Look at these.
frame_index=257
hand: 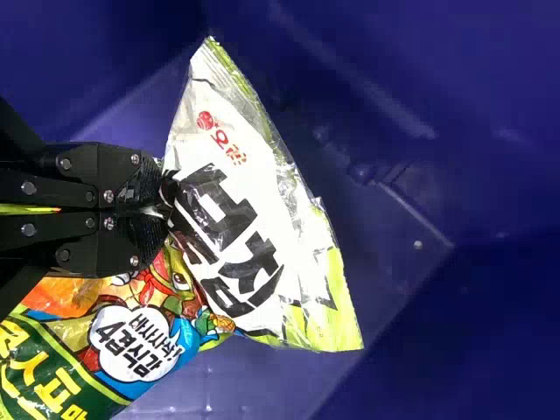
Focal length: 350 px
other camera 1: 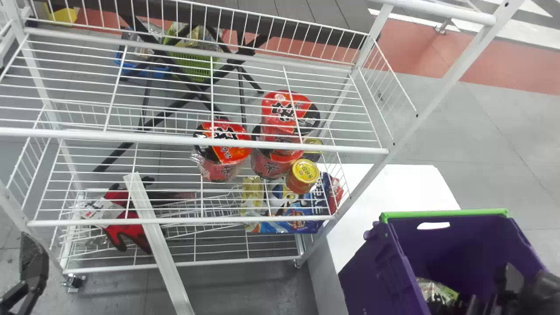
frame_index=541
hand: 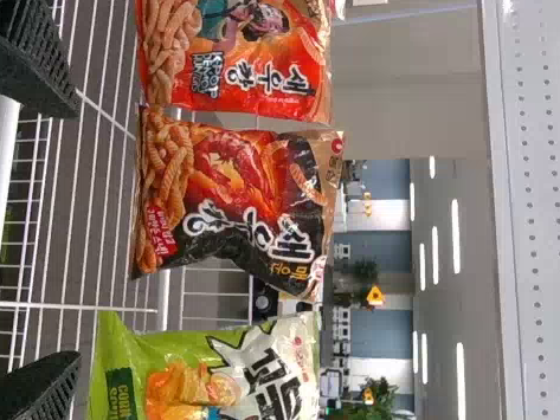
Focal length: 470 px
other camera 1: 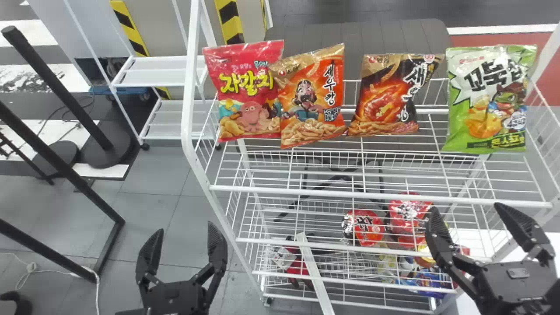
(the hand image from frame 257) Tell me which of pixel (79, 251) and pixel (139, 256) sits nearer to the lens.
pixel (79, 251)
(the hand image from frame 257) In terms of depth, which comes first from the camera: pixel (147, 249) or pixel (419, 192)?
pixel (147, 249)
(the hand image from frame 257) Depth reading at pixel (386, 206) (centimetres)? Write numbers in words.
twenty-eight centimetres
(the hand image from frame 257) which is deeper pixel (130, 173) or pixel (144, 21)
pixel (144, 21)
